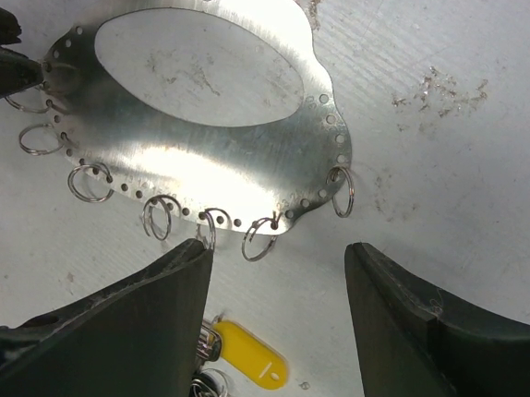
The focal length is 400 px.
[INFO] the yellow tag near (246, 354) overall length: 4.9 centimetres
